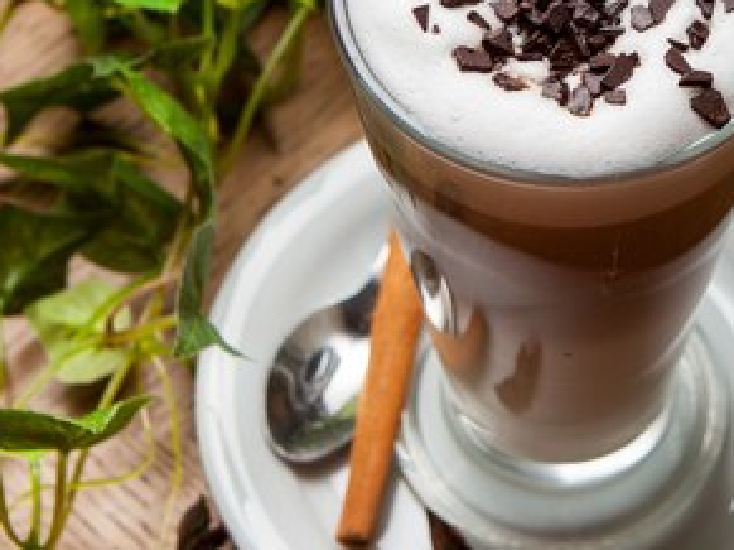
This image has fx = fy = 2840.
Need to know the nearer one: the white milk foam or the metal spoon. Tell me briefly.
The white milk foam, by the look of it.
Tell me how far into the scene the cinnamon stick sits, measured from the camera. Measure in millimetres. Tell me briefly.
It's roughly 581 millimeters from the lens.
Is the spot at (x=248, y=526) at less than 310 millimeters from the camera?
no
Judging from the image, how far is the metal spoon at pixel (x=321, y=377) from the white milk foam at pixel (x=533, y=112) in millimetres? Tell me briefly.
I get 123 millimeters.
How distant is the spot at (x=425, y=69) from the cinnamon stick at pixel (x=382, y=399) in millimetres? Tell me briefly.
It's about 110 millimeters.
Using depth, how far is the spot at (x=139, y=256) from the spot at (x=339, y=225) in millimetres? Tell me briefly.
Around 44 millimeters, point to point.
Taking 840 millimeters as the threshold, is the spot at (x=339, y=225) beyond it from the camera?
no
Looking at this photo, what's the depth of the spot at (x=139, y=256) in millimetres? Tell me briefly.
It's roughly 586 millimeters from the lens.
